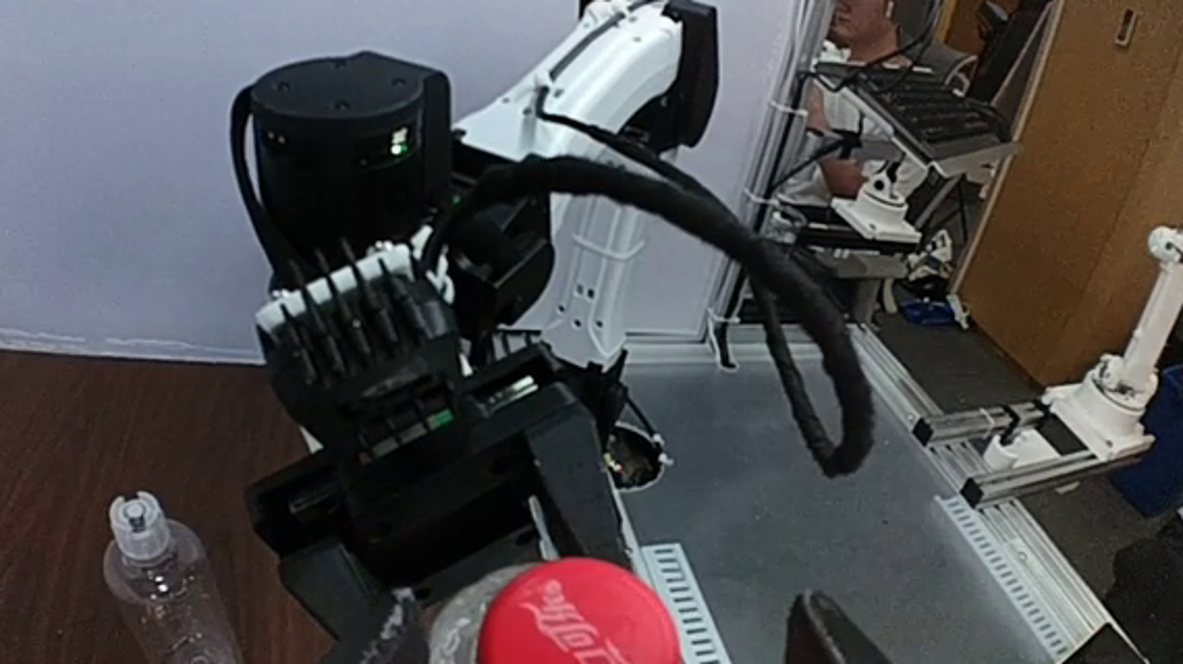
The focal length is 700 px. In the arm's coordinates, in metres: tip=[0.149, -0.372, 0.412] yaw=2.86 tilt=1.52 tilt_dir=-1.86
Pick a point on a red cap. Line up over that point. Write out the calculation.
Red cap: at (578, 640)
Going straight down, the gripper lands at: (607, 629)
Error right in the image ≈ -0.005 m
Error up in the image ≈ -0.005 m
Image right, in the arm's axes = (cos(yaw), sin(yaw)) = (cos(2.86), sin(2.86)) = (-0.961, 0.278)
Image up, in the arm's axes = (-sin(yaw), cos(yaw)) = (-0.278, -0.961)
Move = error right * image right + error up * image up = -0.005 * (-0.961, 0.278) + (-0.005) * (-0.278, -0.961) = (0.006, 0.003) m
Target = tip + move = (0.149, -0.372) + (0.006, 0.003) = (0.155, -0.369) m
Length of the move = sqrt(0.006^2 + 0.003^2) = 0.007 m
Lined up before the move (within 0.02 m)? 0.007 < 0.02, so yes
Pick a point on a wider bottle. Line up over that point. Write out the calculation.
Wider bottle: at (158, 573)
Going straight down, the gripper lands at: (607, 629)
Error right in the image ≈ -0.220 m
Error up in the image ≈ 0.141 m
Image right, in the arm's axes = (cos(yaw), sin(yaw)) = (cos(2.86), sin(2.86)) = (-0.961, 0.278)
Image up, in the arm's axes = (-sin(yaw), cos(yaw)) = (-0.278, -0.961)
Move = error right * image right + error up * image up = -0.220 * (-0.961, 0.278) + 0.141 * (-0.278, -0.961) = (0.172, -0.197) m
Target = tip + move = (0.149, -0.372) + (0.172, -0.197) = (0.321, -0.569) m
Length of the move = sqrt(0.172^2 + (-0.197)^2) = 0.262 m
Lined up before the move (within 0.02 m)? 0.262 >= 0.02, so no
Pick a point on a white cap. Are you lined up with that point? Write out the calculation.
White cap: at (140, 528)
Going straight down, the gripper lands at: (607, 629)
Error right in the image ≈ -0.226 m
Error up in the image ≈ 0.147 m
Image right, in the arm's axes = (cos(yaw), sin(yaw)) = (cos(2.86), sin(2.86)) = (-0.961, 0.278)
Image up, in the arm's axes = (-sin(yaw), cos(yaw)) = (-0.278, -0.961)
Move = error right * image right + error up * image up = -0.226 * (-0.961, 0.278) + 0.147 * (-0.278, -0.961) = (0.176, -0.204) m
Target = tip + move = (0.149, -0.372) + (0.176, -0.204) = (0.325, -0.576) m
Length of the move = sqrt(0.176^2 + (-0.204)^2) = 0.269 m
Lined up (within 0.02 m)? 0.269 >= 0.02, so no
